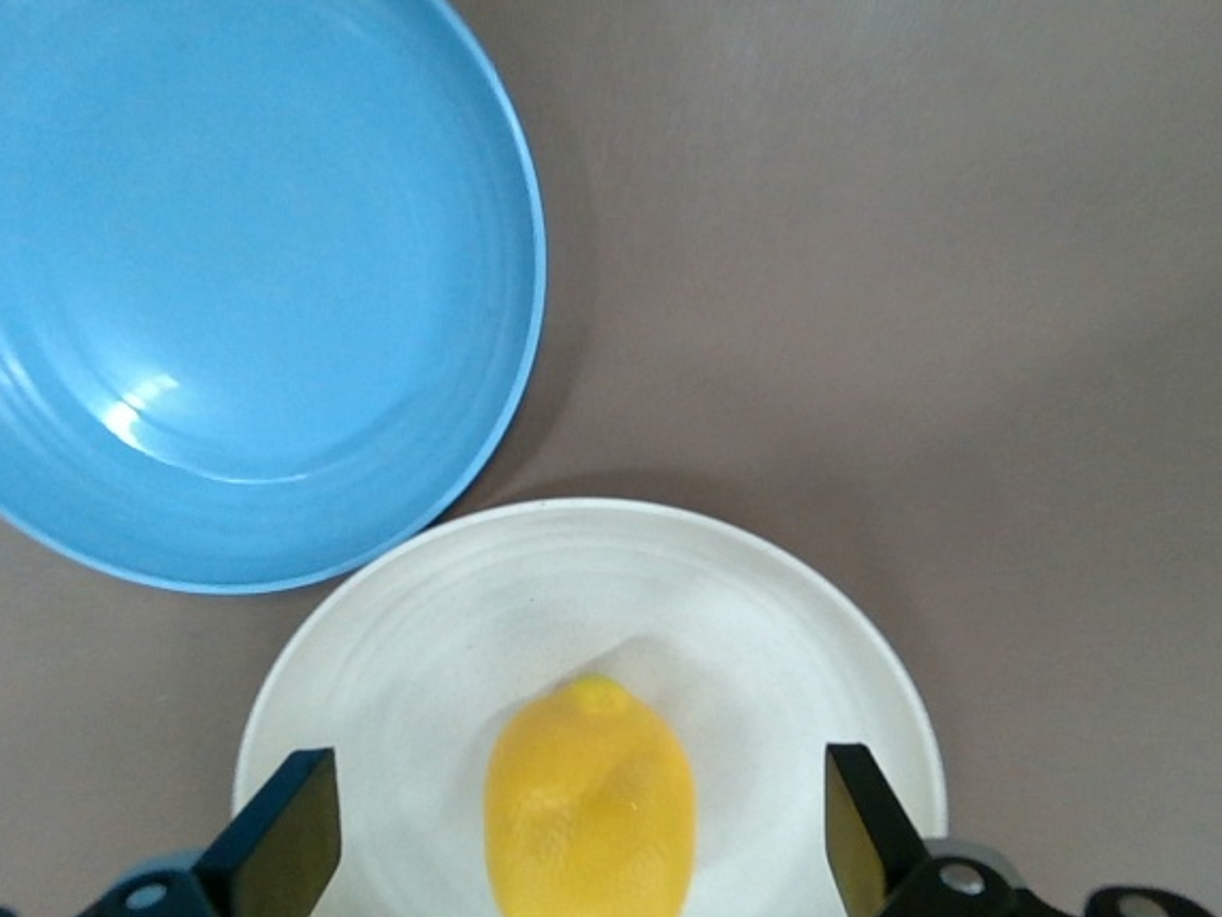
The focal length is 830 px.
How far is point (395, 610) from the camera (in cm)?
25.5
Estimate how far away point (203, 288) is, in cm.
25.0
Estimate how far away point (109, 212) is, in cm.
24.5
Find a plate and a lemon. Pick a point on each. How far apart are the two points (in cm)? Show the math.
Plate: pixel (802, 638), depth ≈ 25.3 cm
Lemon: pixel (591, 819), depth ≈ 23.3 cm
Difference across the image ≈ 7.9 cm
Depth difference = 25.3 - 23.3 = 2.0 cm
Total distance = sqrt(difference across the image^2 + depth difference^2) = sqrt(7.9^2 + 2.0^2) = 8.1 cm
